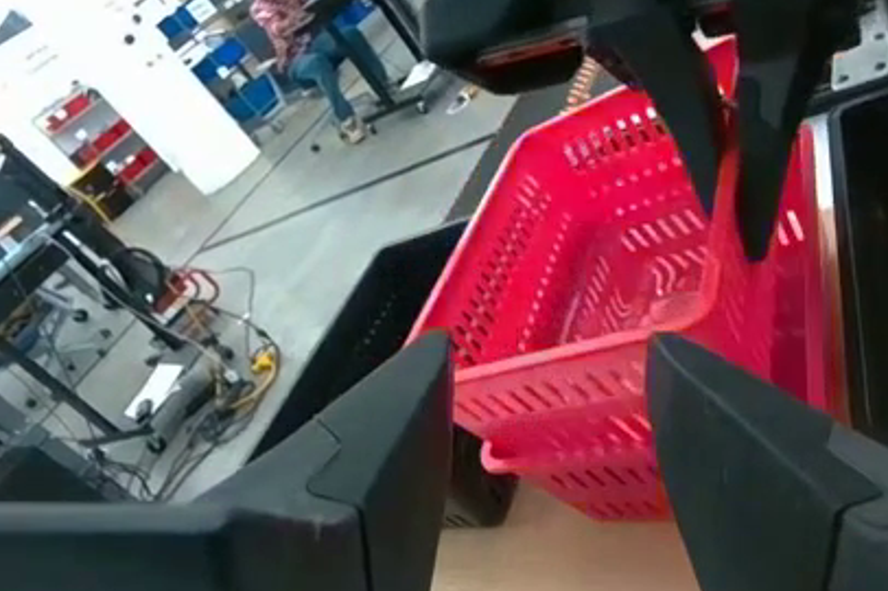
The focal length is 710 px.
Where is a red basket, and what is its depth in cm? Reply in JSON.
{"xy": [591, 265], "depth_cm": 33.0}
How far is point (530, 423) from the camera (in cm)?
21.3
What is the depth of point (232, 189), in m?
5.17
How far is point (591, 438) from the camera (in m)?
0.21
